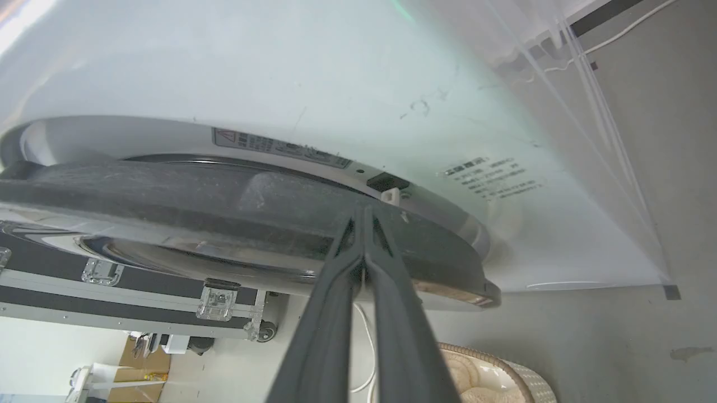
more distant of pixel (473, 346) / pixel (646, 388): Pixel (473, 346)
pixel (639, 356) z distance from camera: 37 centimetres
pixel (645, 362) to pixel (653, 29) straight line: 59 centimetres
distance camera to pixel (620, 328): 40 centimetres
